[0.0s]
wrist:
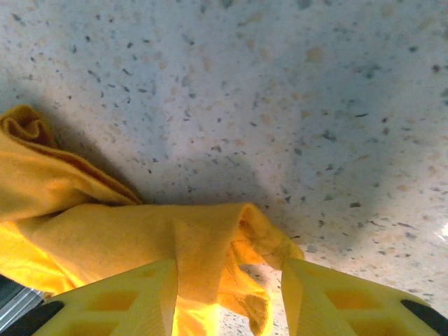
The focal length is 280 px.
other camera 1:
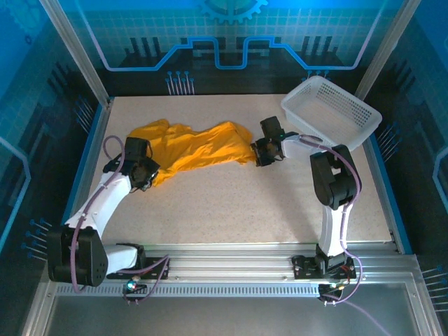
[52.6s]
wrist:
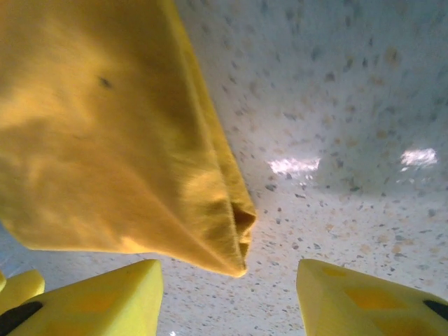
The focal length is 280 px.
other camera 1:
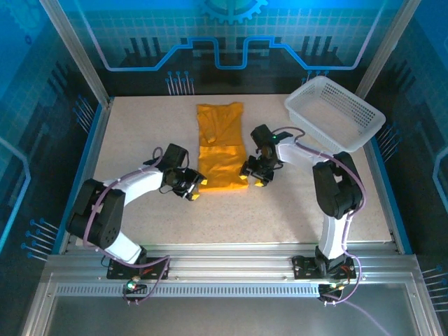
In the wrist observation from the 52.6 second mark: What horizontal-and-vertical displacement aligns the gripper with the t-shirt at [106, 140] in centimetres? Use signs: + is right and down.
-5.1, -3.3
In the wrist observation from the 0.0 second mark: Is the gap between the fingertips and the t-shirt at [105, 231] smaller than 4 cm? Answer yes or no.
No
